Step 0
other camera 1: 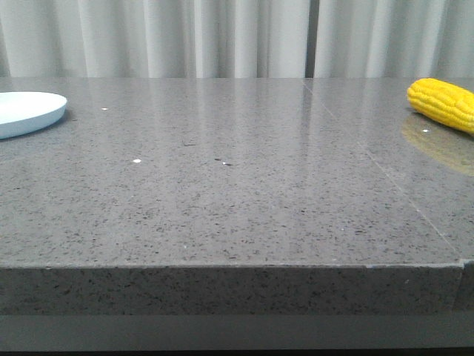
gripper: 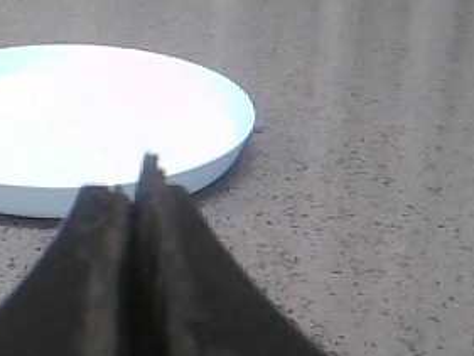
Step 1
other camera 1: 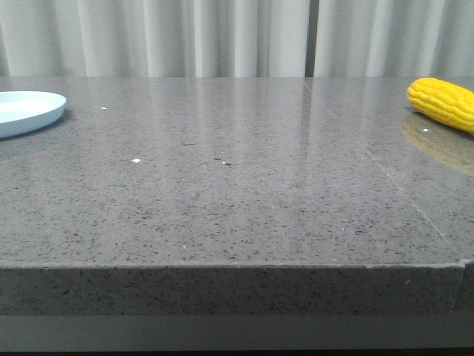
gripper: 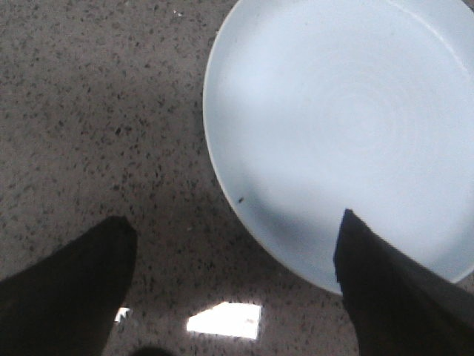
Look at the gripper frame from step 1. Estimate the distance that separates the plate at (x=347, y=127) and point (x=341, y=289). About 12.3cm.
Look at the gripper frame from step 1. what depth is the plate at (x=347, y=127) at About 21.4cm.
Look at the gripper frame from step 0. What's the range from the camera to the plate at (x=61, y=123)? About 42.8cm.
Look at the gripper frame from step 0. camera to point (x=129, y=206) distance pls About 11.7cm.
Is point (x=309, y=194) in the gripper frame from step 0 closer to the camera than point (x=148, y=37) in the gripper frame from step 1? No.
